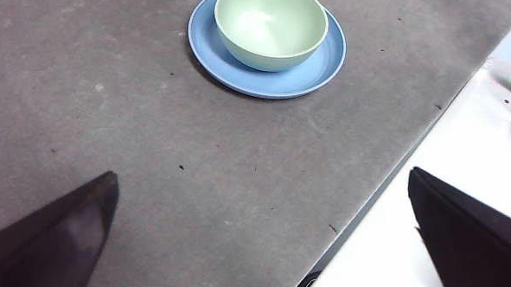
<question>what sideways move puts the gripper in line with the bowl at (271, 23), in centimeters?</question>
<answer>right: 0.7 cm</answer>
<question>gripper pushed 20 cm where it points... still short of the bowl at (271, 23)?
[A] No
[B] Yes</question>
<answer>[B] Yes</answer>
